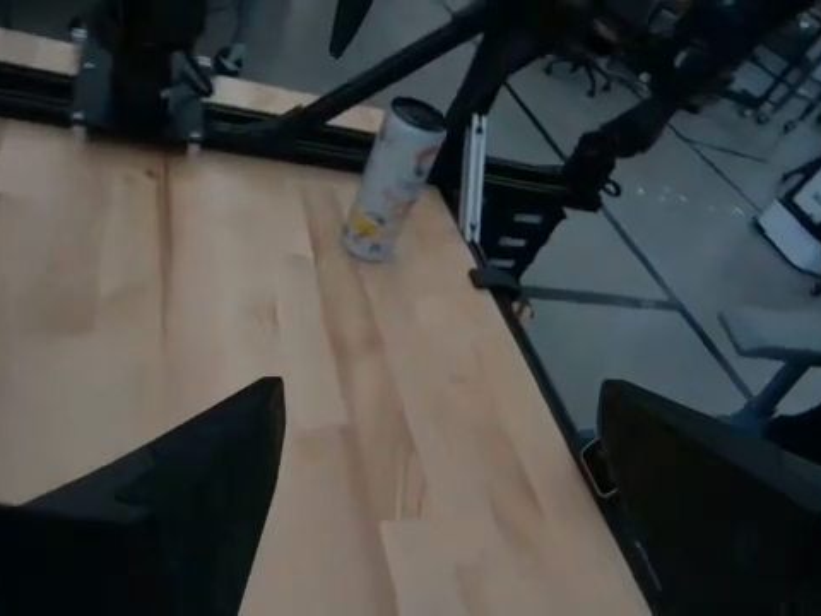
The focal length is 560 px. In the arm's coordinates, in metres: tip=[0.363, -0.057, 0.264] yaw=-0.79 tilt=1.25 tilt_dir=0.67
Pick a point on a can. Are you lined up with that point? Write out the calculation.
Can: pixel (414, 125)
Spot straight below the gripper: below the picture
Error right in the picture ≈ 0.024 m
Error up in the picture ≈ 0.398 m
Picture right, in the arm's axes = (cos(yaw), sin(yaw)) = (cos(-0.79), sin(-0.79)) = (0.704, -0.710)
Picture up, in the arm's axes = (-sin(yaw), cos(yaw)) = (0.710, 0.704)
Move = error right × picture right + error up × picture up = 0.024 × (0.704, -0.710) + 0.398 × (0.710, 0.704) = (0.299, 0.263) m
Target = tip + move = (0.363, -0.057) + (0.299, 0.263) = (0.662, 0.206) m
Distance to move = √(0.299² + 0.263²) = 0.398 m
Lined up (within 0.02 m)? 0.398 ≥ 0.02, so no
